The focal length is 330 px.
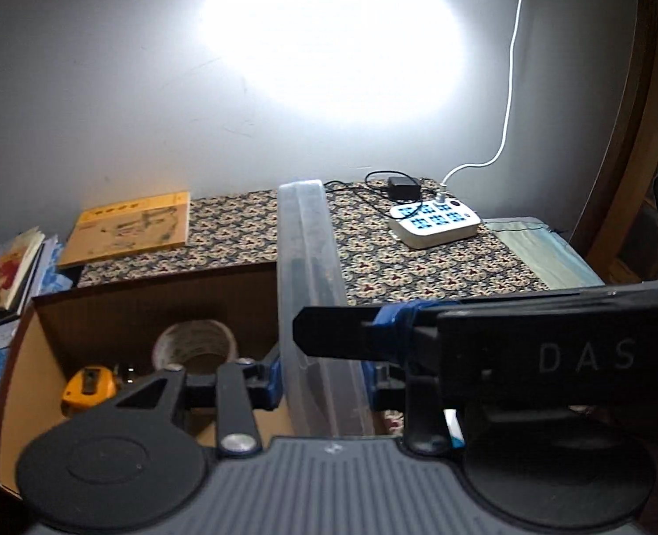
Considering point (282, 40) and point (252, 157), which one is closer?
point (282, 40)

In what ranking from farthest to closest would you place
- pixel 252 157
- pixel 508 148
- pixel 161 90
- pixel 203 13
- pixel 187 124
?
pixel 508 148 → pixel 252 157 → pixel 187 124 → pixel 161 90 → pixel 203 13

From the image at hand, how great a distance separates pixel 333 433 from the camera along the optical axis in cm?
11.0

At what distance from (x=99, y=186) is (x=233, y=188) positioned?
0.292 m

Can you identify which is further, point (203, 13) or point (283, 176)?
point (283, 176)

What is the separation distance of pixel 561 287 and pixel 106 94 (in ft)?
3.541

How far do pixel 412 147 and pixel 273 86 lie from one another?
354mm

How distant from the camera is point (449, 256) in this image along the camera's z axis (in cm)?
52.6

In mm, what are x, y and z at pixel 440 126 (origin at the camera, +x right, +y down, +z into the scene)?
(265, -339, 704)

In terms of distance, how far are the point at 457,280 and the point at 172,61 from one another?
61.6 centimetres

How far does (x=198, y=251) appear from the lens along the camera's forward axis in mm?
487

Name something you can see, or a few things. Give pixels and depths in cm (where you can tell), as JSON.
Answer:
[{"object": "patterned cloth", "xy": [414, 261], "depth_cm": 50.9}, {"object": "open cardboard box", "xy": [105, 296], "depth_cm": 26.6}, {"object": "yellow book", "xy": [130, 228], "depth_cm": 50.6}, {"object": "clear plastic case", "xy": [310, 283]}, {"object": "tape roll", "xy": [195, 349], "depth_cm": 33.0}, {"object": "power strip", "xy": [434, 223], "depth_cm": 54.3}]

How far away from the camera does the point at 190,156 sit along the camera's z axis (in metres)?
0.575

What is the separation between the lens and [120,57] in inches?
15.87

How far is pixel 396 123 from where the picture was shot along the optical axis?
2.201 ft

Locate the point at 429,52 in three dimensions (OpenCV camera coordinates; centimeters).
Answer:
(21.5, -46.9, 57.8)

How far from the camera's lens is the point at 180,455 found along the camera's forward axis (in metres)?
0.052

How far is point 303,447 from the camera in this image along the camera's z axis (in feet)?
0.193
